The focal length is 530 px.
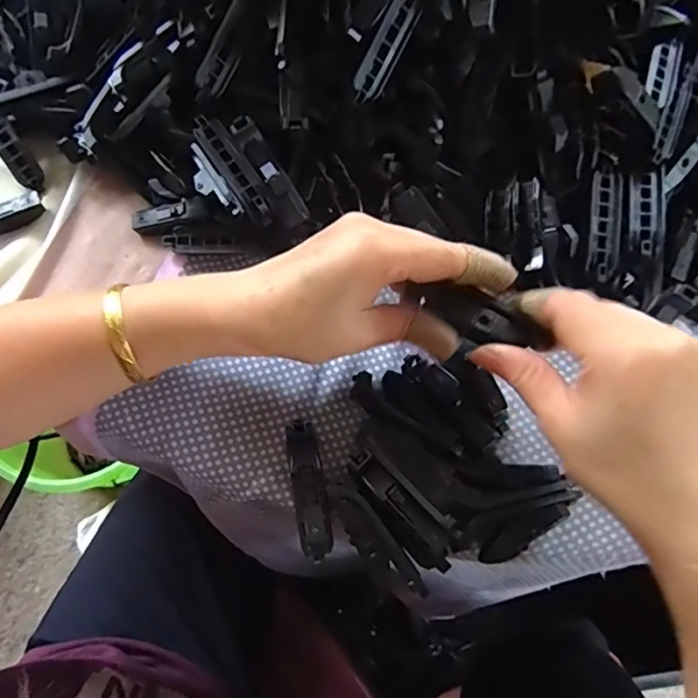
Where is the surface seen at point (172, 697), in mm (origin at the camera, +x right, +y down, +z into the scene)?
(-127, 251, 358)

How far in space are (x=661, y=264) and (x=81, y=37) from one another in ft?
1.26

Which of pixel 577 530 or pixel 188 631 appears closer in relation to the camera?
pixel 577 530

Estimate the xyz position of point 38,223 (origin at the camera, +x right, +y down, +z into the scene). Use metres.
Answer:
(-0.205, -0.082, 0.332)

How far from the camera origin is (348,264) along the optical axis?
234mm

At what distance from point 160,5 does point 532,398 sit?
11.60 inches

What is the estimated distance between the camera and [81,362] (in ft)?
0.84

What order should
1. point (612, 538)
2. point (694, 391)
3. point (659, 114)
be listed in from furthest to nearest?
point (659, 114), point (612, 538), point (694, 391)

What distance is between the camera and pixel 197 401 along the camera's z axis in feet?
0.98

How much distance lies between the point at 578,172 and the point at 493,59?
3.28 inches

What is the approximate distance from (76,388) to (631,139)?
14.03 inches

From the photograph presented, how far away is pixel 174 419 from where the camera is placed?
0.29 metres

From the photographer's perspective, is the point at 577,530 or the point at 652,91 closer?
the point at 577,530

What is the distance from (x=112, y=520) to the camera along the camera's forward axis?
20.70 inches

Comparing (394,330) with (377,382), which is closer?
(394,330)

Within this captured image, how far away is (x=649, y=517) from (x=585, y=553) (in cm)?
9.5

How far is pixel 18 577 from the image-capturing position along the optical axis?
3.113 ft

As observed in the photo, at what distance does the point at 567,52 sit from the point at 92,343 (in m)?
0.31

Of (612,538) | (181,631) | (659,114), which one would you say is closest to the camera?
(612,538)

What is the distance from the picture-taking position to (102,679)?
1.137 feet

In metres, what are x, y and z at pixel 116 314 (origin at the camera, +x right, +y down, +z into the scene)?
(-0.116, -0.017, 0.251)

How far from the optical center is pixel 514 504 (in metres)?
0.28

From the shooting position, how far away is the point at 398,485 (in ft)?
0.90
